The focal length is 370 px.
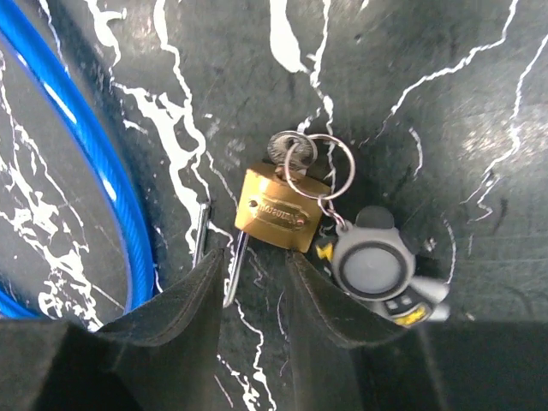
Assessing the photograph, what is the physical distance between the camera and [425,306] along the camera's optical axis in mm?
126

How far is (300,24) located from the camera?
0.114m

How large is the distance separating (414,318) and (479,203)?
0.141 ft

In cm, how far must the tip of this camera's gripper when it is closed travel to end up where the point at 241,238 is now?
1.1

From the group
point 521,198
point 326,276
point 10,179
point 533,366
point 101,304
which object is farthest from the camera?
point 101,304

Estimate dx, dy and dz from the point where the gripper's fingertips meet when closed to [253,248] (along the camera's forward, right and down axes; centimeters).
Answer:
(1.1, 0.5, -0.1)

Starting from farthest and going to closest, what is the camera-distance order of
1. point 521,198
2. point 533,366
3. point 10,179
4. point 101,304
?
point 101,304, point 10,179, point 521,198, point 533,366

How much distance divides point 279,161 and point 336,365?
0.279ft

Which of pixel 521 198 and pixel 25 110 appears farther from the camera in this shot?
pixel 25 110

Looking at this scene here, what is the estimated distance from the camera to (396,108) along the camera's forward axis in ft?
0.381

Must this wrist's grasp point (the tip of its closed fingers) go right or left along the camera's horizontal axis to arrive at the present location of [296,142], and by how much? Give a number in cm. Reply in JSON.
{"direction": "right", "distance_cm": 2.1}

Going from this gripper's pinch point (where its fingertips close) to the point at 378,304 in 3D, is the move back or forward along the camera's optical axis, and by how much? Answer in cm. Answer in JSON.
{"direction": "back", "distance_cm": 2.4}

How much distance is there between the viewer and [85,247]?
0.195m

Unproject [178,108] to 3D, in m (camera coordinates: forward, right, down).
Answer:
(0.139, -0.036, -0.037)

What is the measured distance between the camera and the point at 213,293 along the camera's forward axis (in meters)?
0.103

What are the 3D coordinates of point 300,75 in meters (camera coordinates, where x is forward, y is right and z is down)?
(0.121, 0.009, -0.042)

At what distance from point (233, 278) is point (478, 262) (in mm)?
99

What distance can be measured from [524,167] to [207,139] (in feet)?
0.344

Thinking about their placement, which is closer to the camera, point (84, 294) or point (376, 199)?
point (376, 199)

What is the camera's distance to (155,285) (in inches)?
7.46

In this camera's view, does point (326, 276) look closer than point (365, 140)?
No

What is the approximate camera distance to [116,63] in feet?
0.458

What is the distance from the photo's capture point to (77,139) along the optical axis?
14.7cm

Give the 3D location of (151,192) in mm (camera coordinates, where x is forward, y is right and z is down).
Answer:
(163, -55, -6)

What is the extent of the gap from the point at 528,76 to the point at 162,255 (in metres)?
0.157

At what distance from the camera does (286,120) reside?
0.129m

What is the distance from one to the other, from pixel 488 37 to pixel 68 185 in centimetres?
18.0
